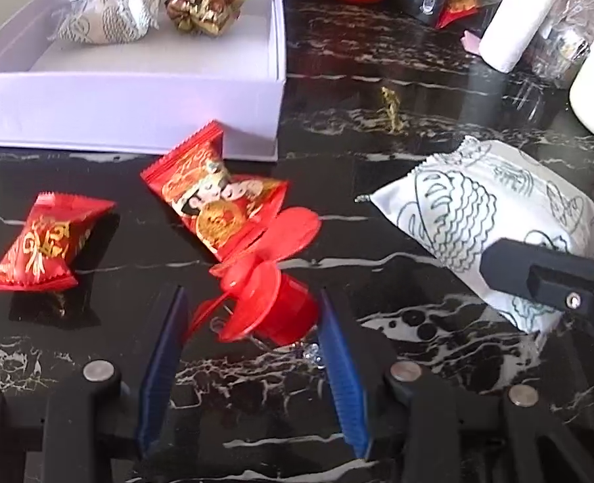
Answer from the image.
<question>Estimate the camera's range to the spot at (x=449, y=26).</question>
<answer>43.3 centimetres</answer>
<question>Relative to the camera, is the spot at (x=142, y=385) farther off than the spot at (x=516, y=367)? (Y/N)</question>
<answer>N</answer>
<question>I need to know which of the spot at (x=244, y=197) and the spot at (x=326, y=62) is farther from the camera.</question>
<answer>the spot at (x=326, y=62)</answer>
<question>How far is the spot at (x=326, y=62) located from the spot at (x=142, y=385)?</question>
<answer>33.0 centimetres</answer>
